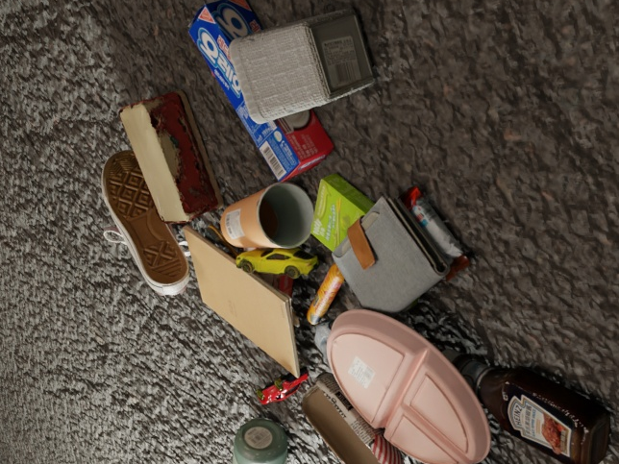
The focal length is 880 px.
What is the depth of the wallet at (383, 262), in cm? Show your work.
Opposite edges: (356, 221), (418, 298)
Actual span ≈ 10.4 cm
Span in pixels = √((418 - 356)² + (298 - 221)²) = 99 px
Distance = focal length · actual span / span in pixels = 880 · 10.4 / 99 = 92.4 cm
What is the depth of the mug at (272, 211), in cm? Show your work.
Opposite edges: (221, 215), (313, 215)
Actual span ≈ 11.3 cm
Span in pixels = 313 - 221 = 92 px
Distance = focal length · actual span / span in pixels = 880 · 11.3 / 92 = 108.1 cm
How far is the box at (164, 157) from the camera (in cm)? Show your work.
Opposite edges: (149, 99), (195, 218)
Actual span ≈ 17.1 cm
Span in pixels = √((195 - 149)² + (218 - 99)²) = 128 px
Distance = focal length · actual span / span in pixels = 880 · 17.1 / 128 = 117.6 cm
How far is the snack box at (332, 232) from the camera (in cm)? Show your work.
Opposite edges: (357, 187), (308, 320)
Actual span ≈ 15.8 cm
Span in pixels = √((357 - 308)² + (320 - 187)²) = 142 px
Distance = focal length · actual span / span in pixels = 880 · 15.8 / 142 = 97.9 cm
